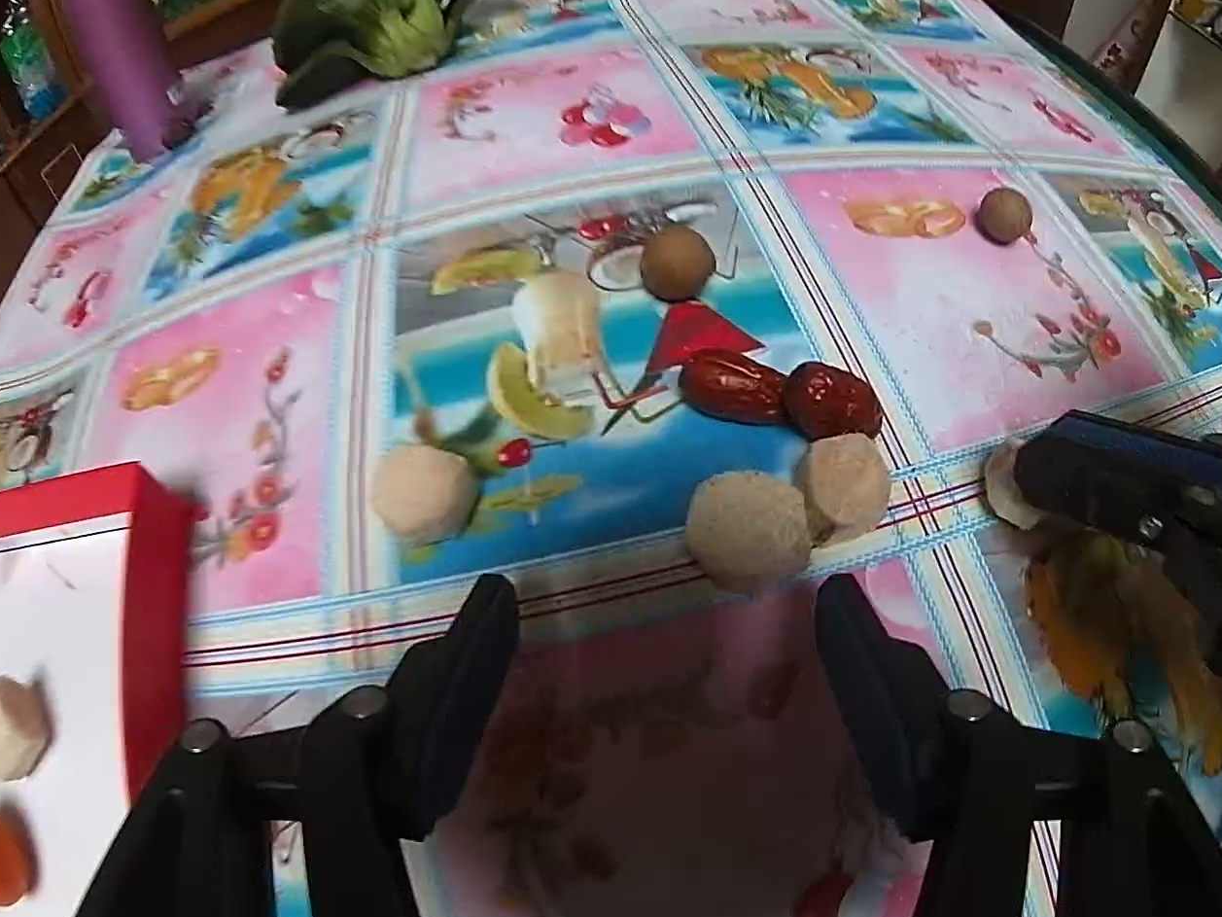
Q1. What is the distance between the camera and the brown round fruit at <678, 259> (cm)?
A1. approximately 16.0 cm

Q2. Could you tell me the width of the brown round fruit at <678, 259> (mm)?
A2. approximately 20 mm

